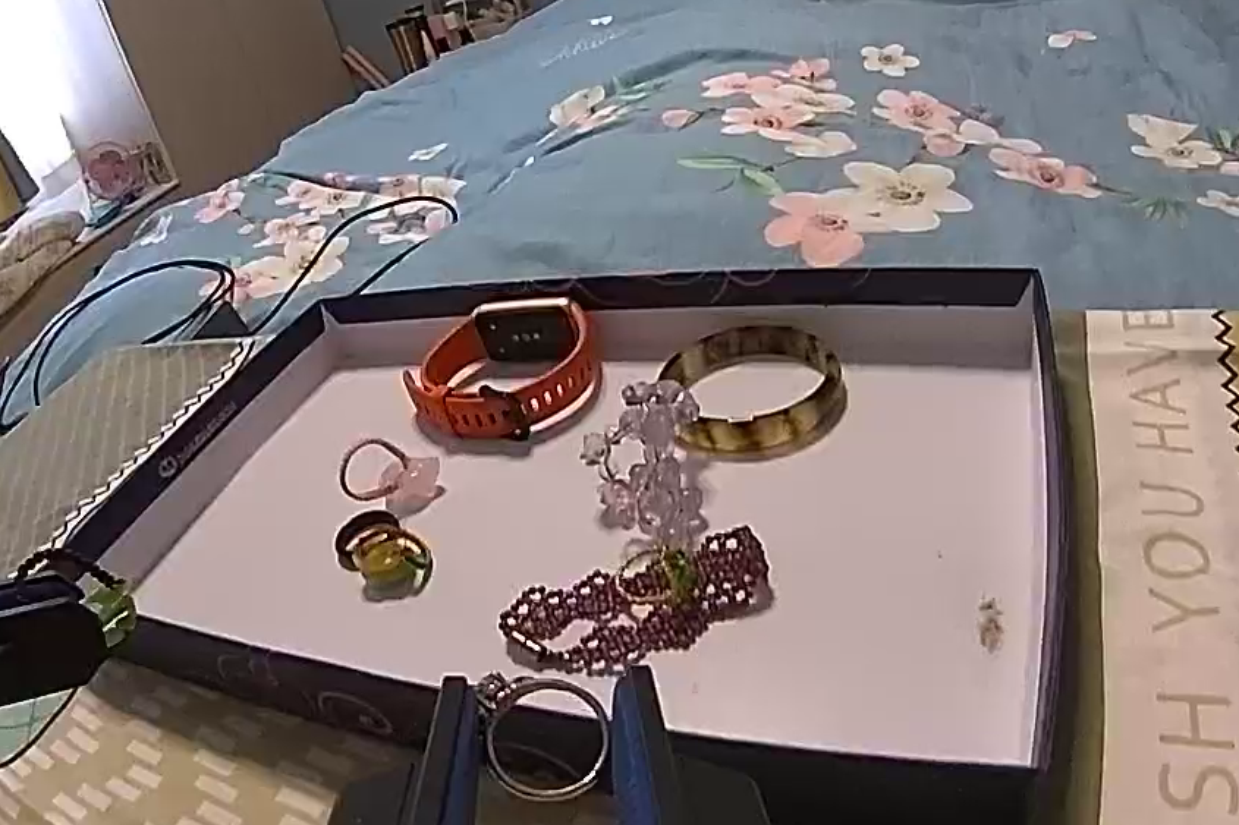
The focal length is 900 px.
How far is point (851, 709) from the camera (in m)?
0.190
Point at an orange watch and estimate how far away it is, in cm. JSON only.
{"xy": [505, 331], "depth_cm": 34.7}
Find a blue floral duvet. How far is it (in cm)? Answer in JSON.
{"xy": [1002, 59], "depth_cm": 79.0}
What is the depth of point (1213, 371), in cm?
22.9
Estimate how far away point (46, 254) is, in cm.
204.3
